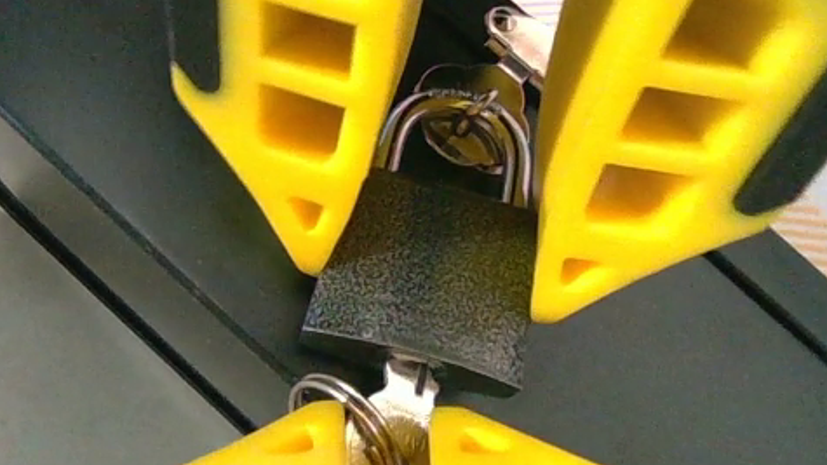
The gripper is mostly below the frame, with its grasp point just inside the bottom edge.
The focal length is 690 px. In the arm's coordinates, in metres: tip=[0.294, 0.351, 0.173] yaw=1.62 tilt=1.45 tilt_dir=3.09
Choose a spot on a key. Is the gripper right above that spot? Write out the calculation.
Key: at (401, 438)
Where the gripper would land: (389, 445)
Error right in the picture ≈ 0.001 m
Error up in the picture ≈ 0.001 m
Picture right, in the arm's axes = (cos(yaw), sin(yaw)) = (cos(1.62), sin(1.62)) = (-0.049, 0.999)
Picture up, in the arm's axes = (-sin(yaw), cos(yaw)) = (-0.999, -0.049)
Move = error right × picture right + error up × picture up = 0.001 × (-0.049, 0.999) + 0.001 × (-0.999, -0.049) = (-0.001, 0.001) m
New position = tip + move = (0.294, 0.351) + (-0.001, 0.001) = (0.293, 0.352) m
Length of the move = √((-0.001)² + 0.001²) = 0.001 m
Lined up (within 0.02 m)? 0.001 < 0.02, so yes
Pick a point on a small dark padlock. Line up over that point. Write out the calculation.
Small dark padlock: at (430, 272)
Where the gripper would land: (389, 445)
Error right in the picture ≈ -0.005 m (measured in the arm's xy plane; from this camera angle, the point appears right of the landing spot)
Error up in the picture ≈ 0.018 m
Picture right, in the arm's axes = (cos(yaw), sin(yaw)) = (cos(1.62), sin(1.62)) = (-0.049, 0.999)
Picture up, in the arm's axes = (-sin(yaw), cos(yaw)) = (-0.999, -0.049)
Move = error right × picture right + error up × picture up = -0.005 × (-0.049, 0.999) + 0.018 × (-0.999, -0.049) = (-0.018, -0.006) m
New position = tip + move = (0.294, 0.351) + (-0.018, -0.006) = (0.276, 0.345) m
Length of the move = √((-0.018)² + (-0.006)²) = 0.019 m
Lined up before the move (within 0.02 m)? 0.019 < 0.02, so yes
